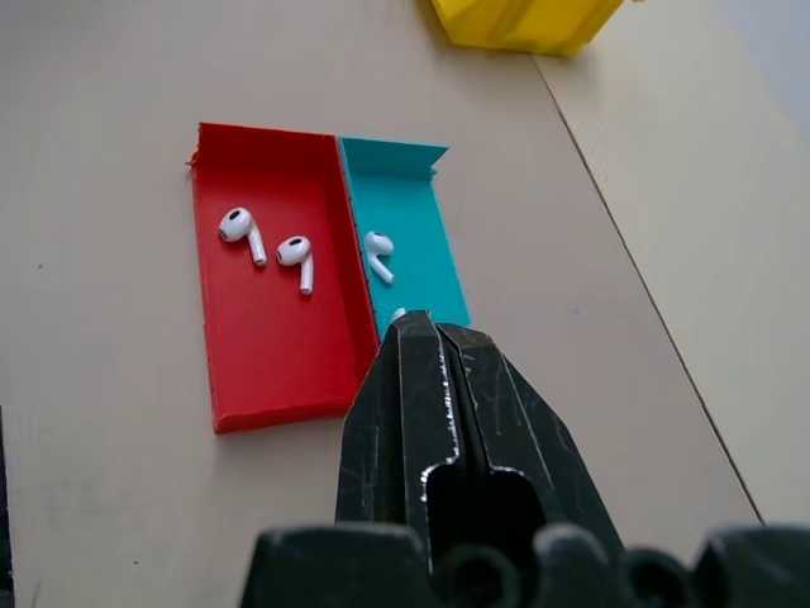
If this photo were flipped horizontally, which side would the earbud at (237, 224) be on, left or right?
right
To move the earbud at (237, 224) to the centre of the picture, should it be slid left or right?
right
